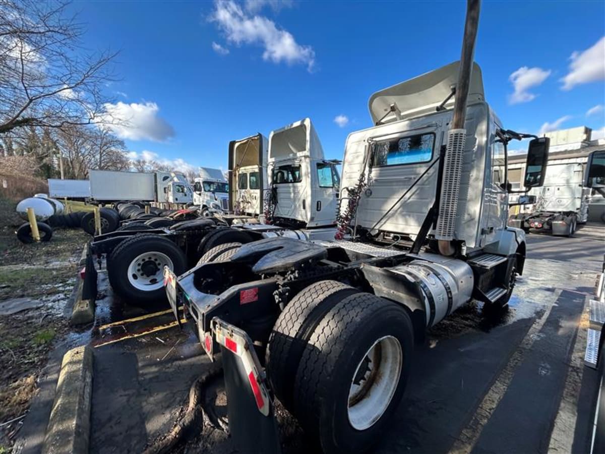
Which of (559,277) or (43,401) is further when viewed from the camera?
(559,277)

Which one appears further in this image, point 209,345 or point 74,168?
point 74,168

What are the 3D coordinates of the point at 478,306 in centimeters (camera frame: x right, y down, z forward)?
(322, 146, 496)

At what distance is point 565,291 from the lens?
5.76 meters

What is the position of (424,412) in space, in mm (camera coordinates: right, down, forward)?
(1074, 1632, 2379)

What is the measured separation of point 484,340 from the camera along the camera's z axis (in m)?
3.71

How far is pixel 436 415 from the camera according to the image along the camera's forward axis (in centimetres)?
235

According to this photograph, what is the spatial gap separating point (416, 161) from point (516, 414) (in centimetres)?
311

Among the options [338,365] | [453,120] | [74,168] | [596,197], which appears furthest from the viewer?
[74,168]

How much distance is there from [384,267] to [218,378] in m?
2.14

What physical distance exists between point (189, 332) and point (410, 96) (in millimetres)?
4847

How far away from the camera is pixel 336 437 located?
68.0 inches

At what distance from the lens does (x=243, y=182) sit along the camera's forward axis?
27.6 ft

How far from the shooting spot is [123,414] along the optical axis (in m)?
2.28

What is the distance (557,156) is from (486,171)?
19.3 meters

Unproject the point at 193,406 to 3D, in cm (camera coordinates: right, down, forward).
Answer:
(-92, 152, 229)

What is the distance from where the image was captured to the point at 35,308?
4250 mm

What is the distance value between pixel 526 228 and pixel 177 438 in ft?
63.6

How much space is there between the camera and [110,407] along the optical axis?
236 centimetres

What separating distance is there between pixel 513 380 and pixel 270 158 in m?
6.52

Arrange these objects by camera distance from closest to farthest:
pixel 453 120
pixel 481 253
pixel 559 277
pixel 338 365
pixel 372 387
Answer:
pixel 338 365 < pixel 372 387 < pixel 453 120 < pixel 481 253 < pixel 559 277

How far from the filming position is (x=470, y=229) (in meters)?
3.56
